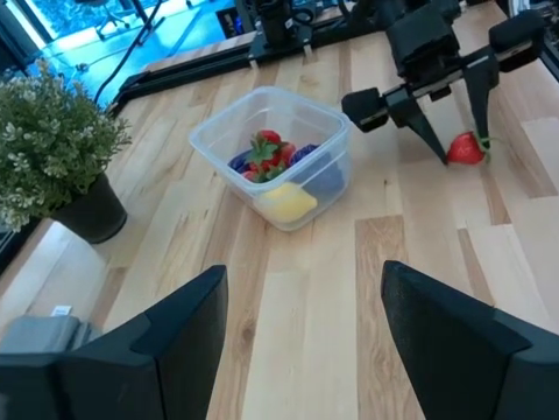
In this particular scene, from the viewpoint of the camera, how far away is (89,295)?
1.399 feet

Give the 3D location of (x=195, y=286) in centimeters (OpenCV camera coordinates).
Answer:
(-2.0, 1.8, 8.8)

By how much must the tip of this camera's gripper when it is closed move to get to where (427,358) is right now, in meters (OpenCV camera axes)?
(0.025, 0.012, -0.028)

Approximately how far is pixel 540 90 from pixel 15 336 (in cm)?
63.8

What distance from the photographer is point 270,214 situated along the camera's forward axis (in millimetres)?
375

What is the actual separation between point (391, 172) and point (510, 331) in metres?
0.36

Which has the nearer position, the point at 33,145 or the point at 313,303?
the point at 313,303

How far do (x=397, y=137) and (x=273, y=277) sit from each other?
0.747 feet

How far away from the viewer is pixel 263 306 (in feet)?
1.14

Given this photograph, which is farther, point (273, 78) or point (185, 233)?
point (273, 78)

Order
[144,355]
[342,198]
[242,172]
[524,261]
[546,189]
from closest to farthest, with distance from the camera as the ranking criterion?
[144,355], [524,261], [546,189], [342,198], [242,172]

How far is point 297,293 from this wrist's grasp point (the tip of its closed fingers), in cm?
24.1

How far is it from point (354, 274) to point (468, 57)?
23.2cm

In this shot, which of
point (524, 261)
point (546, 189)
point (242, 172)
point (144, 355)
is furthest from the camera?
point (242, 172)

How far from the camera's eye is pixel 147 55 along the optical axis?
10.376 feet

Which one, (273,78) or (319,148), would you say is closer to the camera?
(319,148)

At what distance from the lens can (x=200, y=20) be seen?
328.3cm

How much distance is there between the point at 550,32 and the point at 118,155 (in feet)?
2.51

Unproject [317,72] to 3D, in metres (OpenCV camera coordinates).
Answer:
(0.063, -0.228, 0.633)

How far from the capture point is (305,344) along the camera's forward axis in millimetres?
307

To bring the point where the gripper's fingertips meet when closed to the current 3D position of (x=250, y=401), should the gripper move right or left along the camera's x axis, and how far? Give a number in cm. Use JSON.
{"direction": "left", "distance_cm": 2.9}

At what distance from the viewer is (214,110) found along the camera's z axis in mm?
657

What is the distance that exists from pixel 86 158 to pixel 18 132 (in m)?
0.06

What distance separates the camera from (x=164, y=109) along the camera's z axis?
2.399 feet

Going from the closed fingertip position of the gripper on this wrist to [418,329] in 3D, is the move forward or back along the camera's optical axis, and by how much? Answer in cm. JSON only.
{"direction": "back", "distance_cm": 2.5}

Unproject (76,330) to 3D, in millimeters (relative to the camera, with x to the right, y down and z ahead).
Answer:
(-207, 123, 375)

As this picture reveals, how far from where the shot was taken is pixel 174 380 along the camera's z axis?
64 mm
